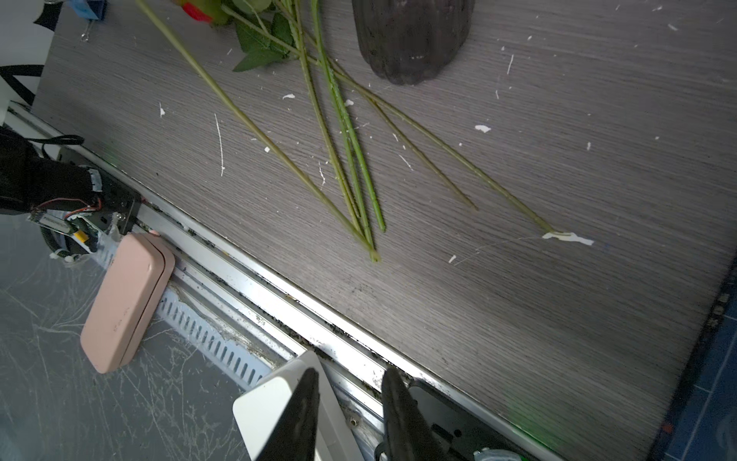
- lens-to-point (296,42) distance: 28.5 cm
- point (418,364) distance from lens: 24.3 cm
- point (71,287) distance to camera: 39.9 cm
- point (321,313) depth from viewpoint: 27.4 cm
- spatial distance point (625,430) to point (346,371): 22.6 cm
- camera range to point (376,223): 26.2 cm
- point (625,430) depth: 19.4 cm
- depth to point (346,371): 26.8 cm
